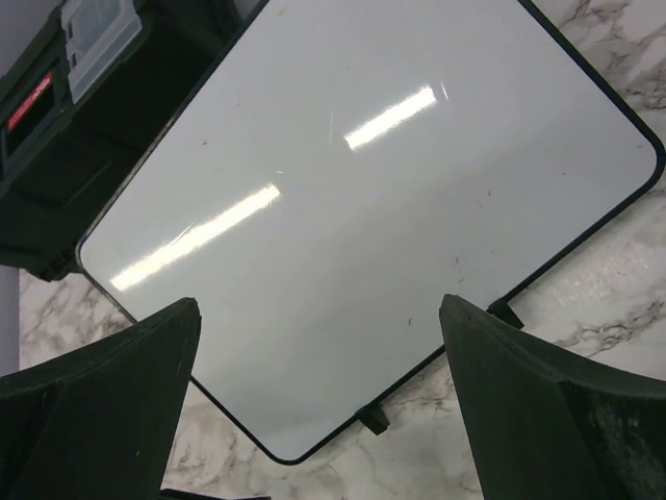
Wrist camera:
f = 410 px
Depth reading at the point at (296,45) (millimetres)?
309

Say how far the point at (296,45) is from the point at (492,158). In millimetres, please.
172

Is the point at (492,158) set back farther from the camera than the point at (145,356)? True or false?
true

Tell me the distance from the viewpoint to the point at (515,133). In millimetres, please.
297

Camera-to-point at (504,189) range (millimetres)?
307

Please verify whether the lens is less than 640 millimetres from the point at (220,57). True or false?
true

